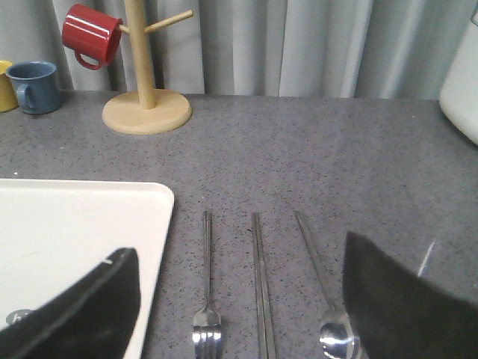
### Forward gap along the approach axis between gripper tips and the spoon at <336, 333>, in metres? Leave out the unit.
0.160

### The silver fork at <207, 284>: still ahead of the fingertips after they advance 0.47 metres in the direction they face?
Nope

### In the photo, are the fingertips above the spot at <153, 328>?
Yep

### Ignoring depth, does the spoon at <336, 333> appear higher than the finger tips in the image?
Nope

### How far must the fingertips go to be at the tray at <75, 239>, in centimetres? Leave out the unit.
34.4

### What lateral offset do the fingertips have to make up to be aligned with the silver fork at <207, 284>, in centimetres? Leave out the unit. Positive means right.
-3.4

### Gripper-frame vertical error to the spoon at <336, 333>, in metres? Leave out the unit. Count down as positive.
0.180

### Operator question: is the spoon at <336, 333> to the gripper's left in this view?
Nope

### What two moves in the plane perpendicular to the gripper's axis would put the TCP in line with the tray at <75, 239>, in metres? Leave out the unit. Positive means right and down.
-0.182, 0.142

